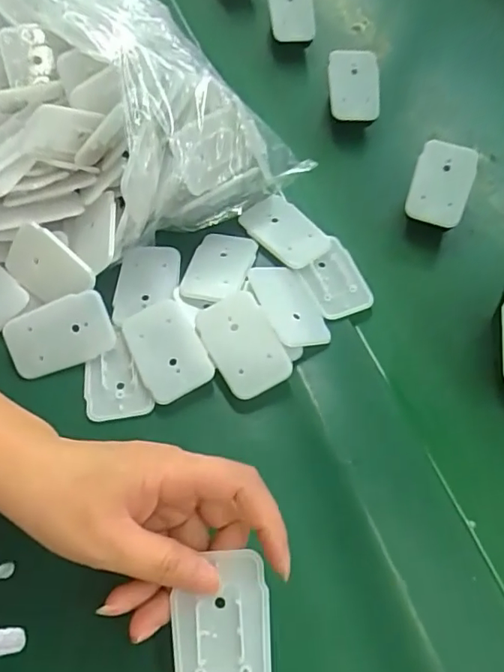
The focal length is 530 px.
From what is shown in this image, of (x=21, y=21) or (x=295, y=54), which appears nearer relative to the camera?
(x=21, y=21)

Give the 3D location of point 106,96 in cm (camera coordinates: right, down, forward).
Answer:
(-9.5, -15.7, 34.8)

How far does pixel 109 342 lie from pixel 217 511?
0.494 feet

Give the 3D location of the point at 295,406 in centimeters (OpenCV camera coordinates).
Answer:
(2.8, 4.5, 34.3)

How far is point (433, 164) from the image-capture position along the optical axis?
38.9 centimetres

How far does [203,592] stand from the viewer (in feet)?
0.803

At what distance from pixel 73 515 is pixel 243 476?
7.5 cm

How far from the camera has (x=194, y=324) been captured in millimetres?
357

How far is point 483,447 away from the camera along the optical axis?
347mm

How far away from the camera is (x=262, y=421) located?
340 millimetres

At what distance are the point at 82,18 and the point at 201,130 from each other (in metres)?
0.110

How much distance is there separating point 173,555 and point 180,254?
0.737 feet

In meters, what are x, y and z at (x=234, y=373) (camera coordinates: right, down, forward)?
(-0.011, 0.024, 0.341)

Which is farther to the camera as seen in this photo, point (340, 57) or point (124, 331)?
point (340, 57)

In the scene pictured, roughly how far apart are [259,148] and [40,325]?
0.645 ft

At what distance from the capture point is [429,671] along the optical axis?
271 millimetres

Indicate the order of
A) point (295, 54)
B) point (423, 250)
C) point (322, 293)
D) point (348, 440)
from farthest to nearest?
point (295, 54), point (423, 250), point (322, 293), point (348, 440)

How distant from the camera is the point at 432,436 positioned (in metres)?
0.349

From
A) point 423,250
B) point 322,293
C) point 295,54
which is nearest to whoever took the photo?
point 322,293

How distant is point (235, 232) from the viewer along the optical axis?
0.394m

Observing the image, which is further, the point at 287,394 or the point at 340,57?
the point at 340,57

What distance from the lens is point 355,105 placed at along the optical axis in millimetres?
432

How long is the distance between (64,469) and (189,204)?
0.686 ft
